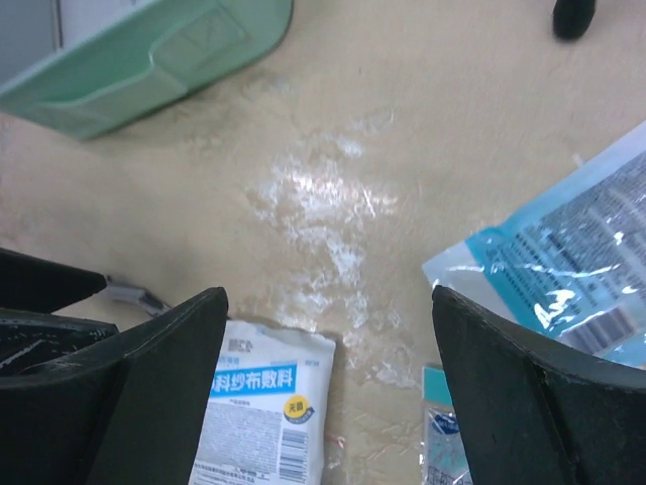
In this image, the depth of the surface at <544, 331> is roughly 188 mm.
The surface at <395, 173> is at a depth of 241 mm.
The z-distance from the camera to the surface at <628, 88> is 195 mm.
Seen from the camera, the surface at <96, 53> lies at a depth of 250 mm.
Of the surface at <231, 413> and the surface at <523, 244>, the lower depth value goes to the surface at <523, 244>.
Between the surface at <544, 331> and the surface at <96, 53>, the distance is 307 mm.
From the lens, the surface at <527, 214> is about 202 mm away.
